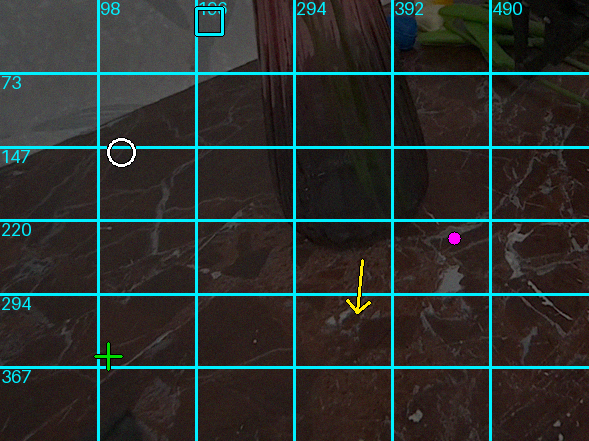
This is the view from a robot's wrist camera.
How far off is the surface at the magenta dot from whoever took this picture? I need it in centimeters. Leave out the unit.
34.1

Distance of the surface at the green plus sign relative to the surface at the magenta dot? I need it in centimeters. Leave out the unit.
20.9

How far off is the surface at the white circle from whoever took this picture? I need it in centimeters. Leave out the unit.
52.2

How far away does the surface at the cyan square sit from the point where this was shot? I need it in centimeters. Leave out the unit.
61.0

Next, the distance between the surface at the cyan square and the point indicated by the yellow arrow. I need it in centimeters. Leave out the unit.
40.4

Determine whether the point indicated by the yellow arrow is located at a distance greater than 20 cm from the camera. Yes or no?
Yes

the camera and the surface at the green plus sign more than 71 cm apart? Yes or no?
No

